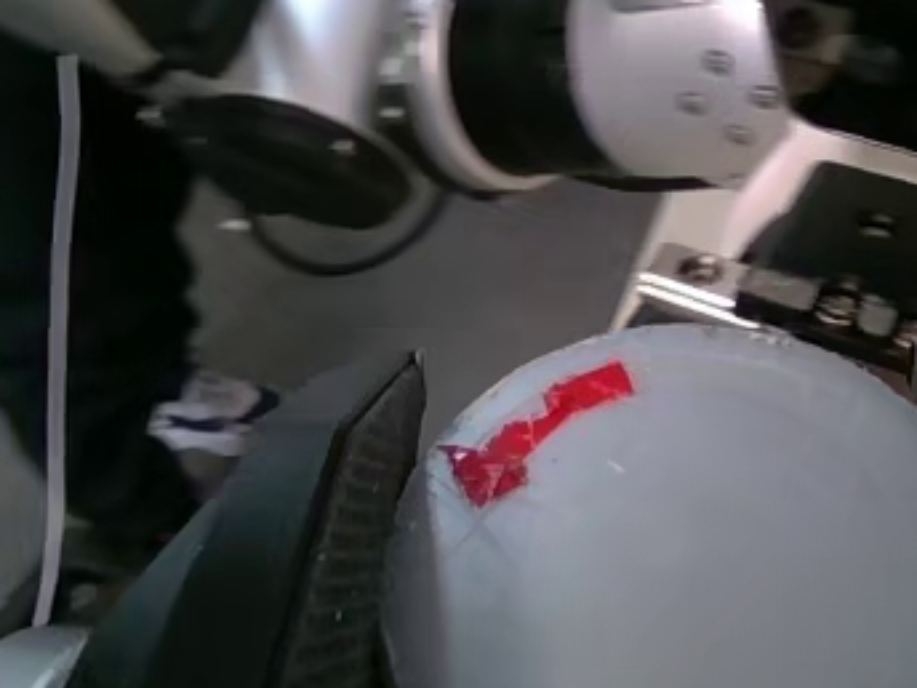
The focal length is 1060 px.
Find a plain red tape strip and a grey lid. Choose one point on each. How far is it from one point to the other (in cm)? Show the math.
Plain red tape strip: pixel (491, 470), depth ≈ 8.3 cm
Grey lid: pixel (699, 625), depth ≈ 7.4 cm
Gap in the image plane ≈ 1.8 cm
Depth gap = 8.3 − 7.4 = 0.9 cm
Total distance = √(gap in the image plane² + depth gap²) = √(1.8² + 0.9²) = 2.0 cm
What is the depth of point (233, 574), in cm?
6.5
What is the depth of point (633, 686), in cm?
7.1
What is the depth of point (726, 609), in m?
0.075
